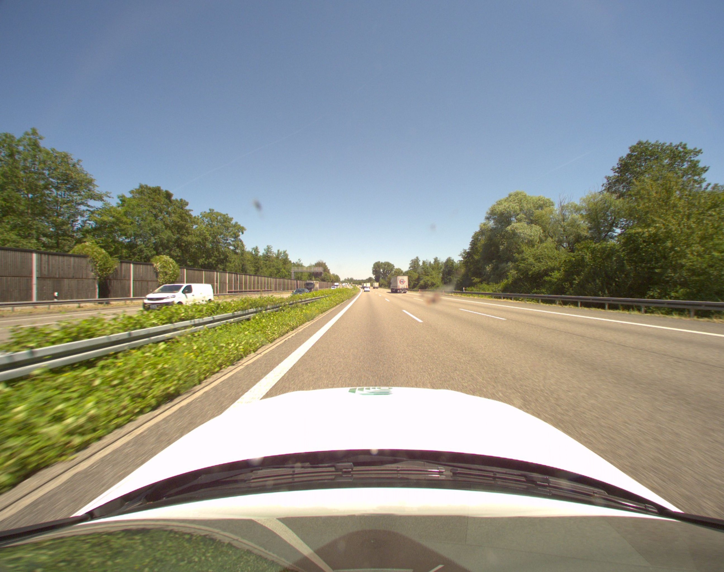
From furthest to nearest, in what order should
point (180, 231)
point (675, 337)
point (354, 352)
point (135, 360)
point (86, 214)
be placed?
point (180, 231) → point (86, 214) → point (675, 337) → point (354, 352) → point (135, 360)

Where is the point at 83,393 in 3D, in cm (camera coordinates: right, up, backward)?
(-339, -129, -324)

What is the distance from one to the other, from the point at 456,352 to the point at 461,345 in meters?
0.81

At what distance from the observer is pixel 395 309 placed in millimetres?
18331

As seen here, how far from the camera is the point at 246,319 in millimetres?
9513

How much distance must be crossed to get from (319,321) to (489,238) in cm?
5003

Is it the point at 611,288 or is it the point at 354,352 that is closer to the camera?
the point at 354,352

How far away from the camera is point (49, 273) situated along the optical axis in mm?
20461

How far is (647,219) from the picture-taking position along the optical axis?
54.1ft

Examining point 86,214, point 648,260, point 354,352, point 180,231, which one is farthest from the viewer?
point 180,231

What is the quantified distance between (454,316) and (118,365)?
12.3m

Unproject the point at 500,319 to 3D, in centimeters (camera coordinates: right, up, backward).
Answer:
(580, -150, -1174)

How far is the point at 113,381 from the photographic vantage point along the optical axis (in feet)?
11.4

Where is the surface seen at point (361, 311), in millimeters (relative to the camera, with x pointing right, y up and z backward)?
(-389, -1689, -17192)

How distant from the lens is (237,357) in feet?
18.5

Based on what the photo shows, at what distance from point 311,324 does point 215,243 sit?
41963 millimetres

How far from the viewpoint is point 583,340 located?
7.28 metres

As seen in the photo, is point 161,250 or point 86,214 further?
point 161,250

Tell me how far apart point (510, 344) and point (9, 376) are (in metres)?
8.63

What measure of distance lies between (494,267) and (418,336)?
163 feet

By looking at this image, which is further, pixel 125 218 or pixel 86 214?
pixel 125 218

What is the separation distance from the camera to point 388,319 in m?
12.7

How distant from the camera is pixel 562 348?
20.6ft
